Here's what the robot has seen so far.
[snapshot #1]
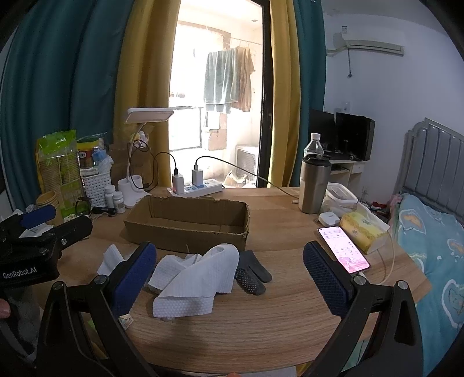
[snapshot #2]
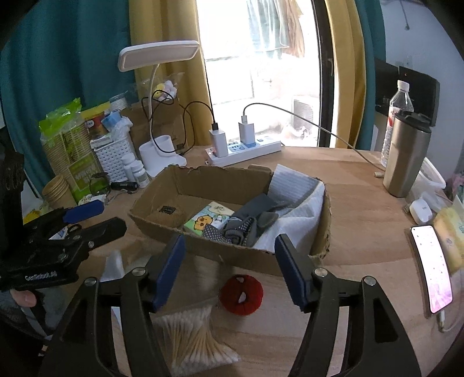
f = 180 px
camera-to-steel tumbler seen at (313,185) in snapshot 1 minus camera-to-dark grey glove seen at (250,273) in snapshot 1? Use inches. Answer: 6.8 inches
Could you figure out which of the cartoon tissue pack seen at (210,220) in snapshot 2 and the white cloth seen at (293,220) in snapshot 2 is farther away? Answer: the cartoon tissue pack
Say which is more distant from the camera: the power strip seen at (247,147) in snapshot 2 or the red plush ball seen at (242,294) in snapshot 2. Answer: the power strip
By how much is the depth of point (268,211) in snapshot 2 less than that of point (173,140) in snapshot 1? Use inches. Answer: 73.5 inches
